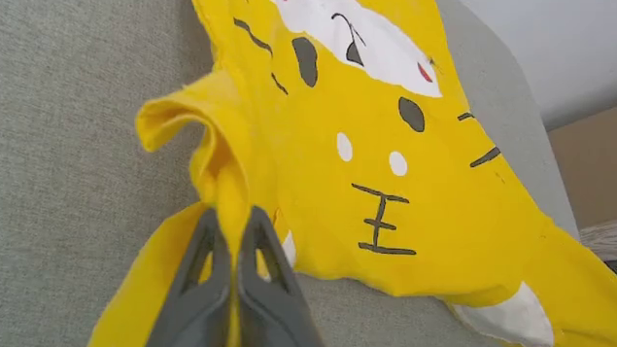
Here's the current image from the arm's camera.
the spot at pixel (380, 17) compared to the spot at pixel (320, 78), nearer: The spot at pixel (320, 78).
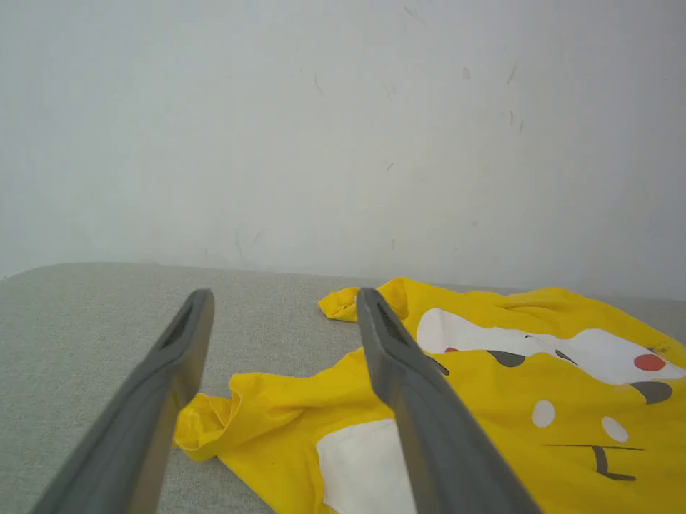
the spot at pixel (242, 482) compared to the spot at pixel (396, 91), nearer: The spot at pixel (242, 482).
